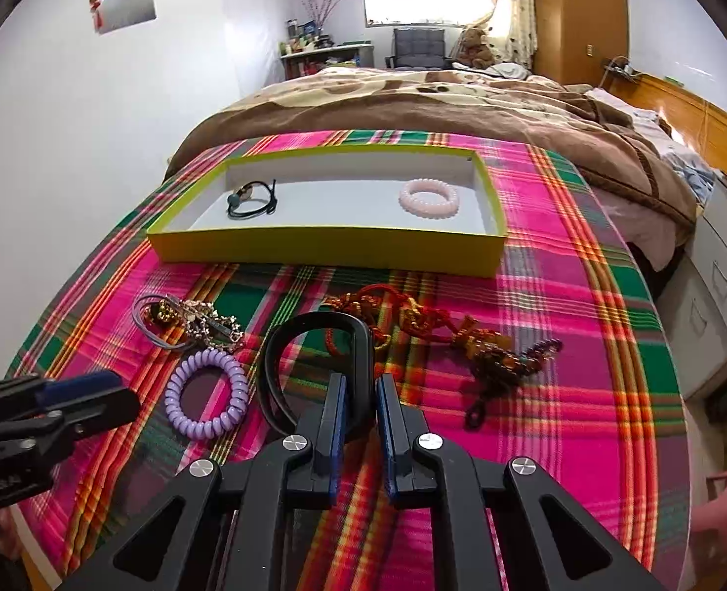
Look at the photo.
### I want to know how far pixel (578, 410) is from the camera. [centimetres] A rough figure will do. Number only.
12

### I want to know how far pixel (256, 106) is from the camera. [centimetres] A rough figure will do. Number only.
76

### I want to know how far pixel (270, 196) is from the camera. [centimetres] A rough figure will do. Number only.
27

### I want to know how far pixel (338, 202) is from the camera. [centimetres] A rough figure will do. Number only.
26

### I want to know how far pixel (323, 87) is from the camera. [centimetres] A rough figure will do. Number only.
93

### I want to know how far pixel (423, 555) is from the camera. [centimetres] A rough figure will do. Number only.
9

### How far is it from pixel (456, 354) over to pixel (338, 202)? [centimetres] A rough figure will do. Number only.
17

